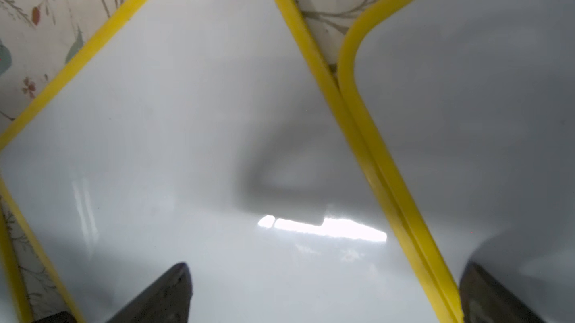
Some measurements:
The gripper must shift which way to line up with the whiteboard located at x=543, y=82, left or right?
Right, I think.
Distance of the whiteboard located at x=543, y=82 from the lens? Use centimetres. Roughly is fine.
I'd say 8 centimetres.
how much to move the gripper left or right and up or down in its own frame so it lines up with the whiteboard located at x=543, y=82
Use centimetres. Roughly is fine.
Move the gripper 7 centimetres to the right and 6 centimetres up.
